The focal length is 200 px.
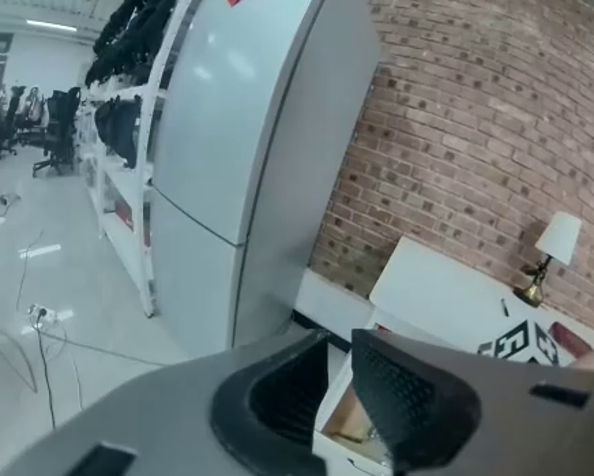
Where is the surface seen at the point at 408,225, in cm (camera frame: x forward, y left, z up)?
(82.2, -49.0, 5.2)

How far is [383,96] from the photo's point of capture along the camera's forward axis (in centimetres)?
74.8

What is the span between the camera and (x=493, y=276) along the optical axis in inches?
25.39

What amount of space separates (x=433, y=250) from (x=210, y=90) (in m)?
0.999

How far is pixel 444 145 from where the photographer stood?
2.171 ft

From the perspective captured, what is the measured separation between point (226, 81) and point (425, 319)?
0.705 m

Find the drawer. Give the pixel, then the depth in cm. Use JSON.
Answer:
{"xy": [348, 416], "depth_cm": 40.0}

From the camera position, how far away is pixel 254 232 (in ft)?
1.869

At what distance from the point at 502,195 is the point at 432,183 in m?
0.307

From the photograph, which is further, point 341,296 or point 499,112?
point 341,296

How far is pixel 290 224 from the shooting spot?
2.390ft

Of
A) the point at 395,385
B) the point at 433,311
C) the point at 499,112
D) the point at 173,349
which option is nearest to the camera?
the point at 395,385

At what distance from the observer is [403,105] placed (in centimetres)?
71.2

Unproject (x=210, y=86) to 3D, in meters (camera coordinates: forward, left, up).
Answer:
(0.456, 0.242, 0.389)

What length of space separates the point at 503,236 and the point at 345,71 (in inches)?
35.47

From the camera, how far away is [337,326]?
1099 mm

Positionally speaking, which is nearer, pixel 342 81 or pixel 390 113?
pixel 342 81

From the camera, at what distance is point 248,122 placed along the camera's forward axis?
416mm
